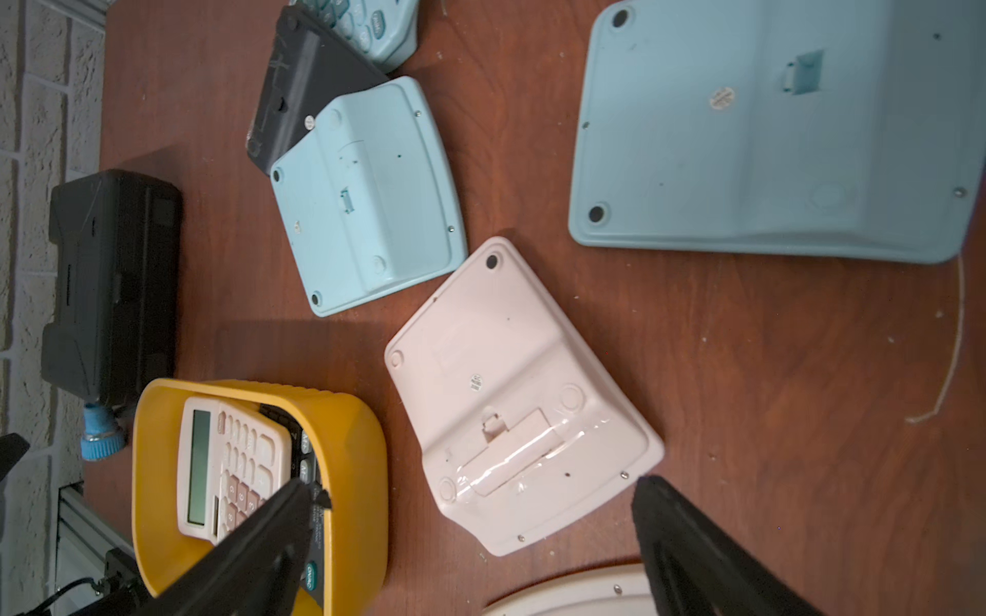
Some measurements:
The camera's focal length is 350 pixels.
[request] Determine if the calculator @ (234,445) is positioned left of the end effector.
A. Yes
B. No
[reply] A. Yes
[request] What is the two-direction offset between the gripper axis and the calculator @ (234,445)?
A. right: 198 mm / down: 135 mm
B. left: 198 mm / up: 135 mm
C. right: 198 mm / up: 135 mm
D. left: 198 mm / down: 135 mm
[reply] D. left: 198 mm / down: 135 mm
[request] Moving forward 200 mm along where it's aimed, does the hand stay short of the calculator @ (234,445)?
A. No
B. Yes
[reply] A. No
